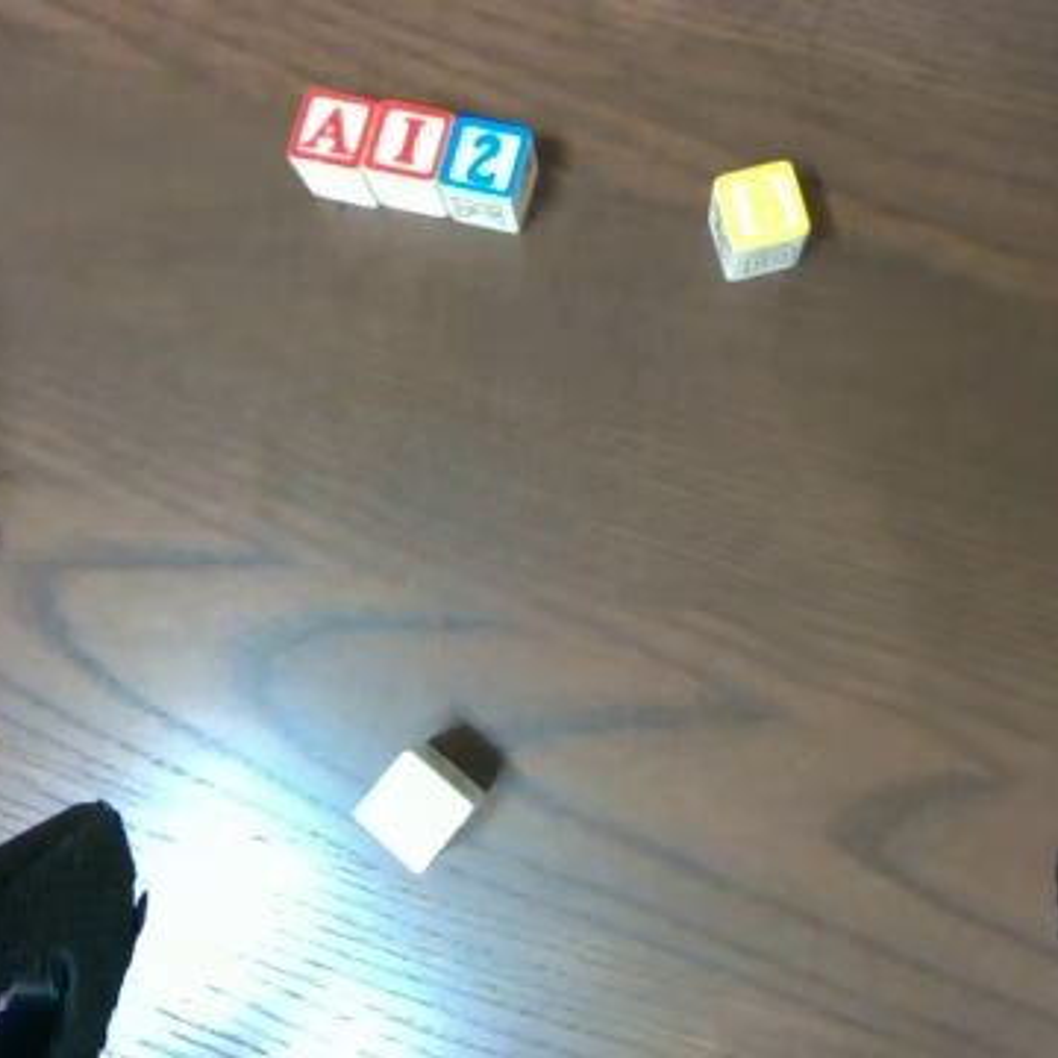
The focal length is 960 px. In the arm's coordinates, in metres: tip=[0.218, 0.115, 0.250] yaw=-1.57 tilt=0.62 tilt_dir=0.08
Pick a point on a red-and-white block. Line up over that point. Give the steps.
Red-and-white block: at (333, 133)
Spot straight below the gripper: (625, 750)
Gap right in the picture ~ -0.110 m
Gap up in the picture ~ 0.231 m
Picture right, in the arm's axes = (cos(yaw), sin(yaw)) = (cos(-1.57), sin(-1.57)) = (0.001, -1.000)
Picture up, in the arm's axes = (-sin(yaw), cos(yaw)) = (1.000, 0.001)
Move = gap right * picture right + gap up * picture up = -0.110 * (0.001, -1.000) + 0.231 * (1.000, 0.001) = (0.231, 0.110) m
Target = tip + move = (0.218, 0.115) + (0.231, 0.110) = (0.449, 0.225) m
Distance to move = sqrt(0.231**2 + 0.110**2) = 0.256 m
Lined up before moving (within 0.02 m)? 0.256 >= 0.02, so no
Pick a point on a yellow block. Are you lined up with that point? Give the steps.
Yellow block: at (756, 192)
Spot straight below the gripper: (625, 750)
Gap right in the picture ~ 0.050 m
Gap up in the picture ~ 0.202 m
Picture right, in the arm's axes = (cos(yaw), sin(yaw)) = (cos(-1.57), sin(-1.57)) = (0.001, -1.000)
Picture up, in the arm's axes = (-sin(yaw), cos(yaw)) = (1.000, 0.001)
Move = gap right * picture right + gap up * picture up = 0.050 * (0.001, -1.000) + 0.202 * (1.000, 0.001) = (0.202, -0.050) m
Target = tip + move = (0.218, 0.115) + (0.202, -0.050) = (0.420, 0.065) m
Distance to move = sqrt(0.202**2 + (-0.050)**2) = 0.208 m
Lined up (within 0.02 m)? 0.208 >= 0.02, so no
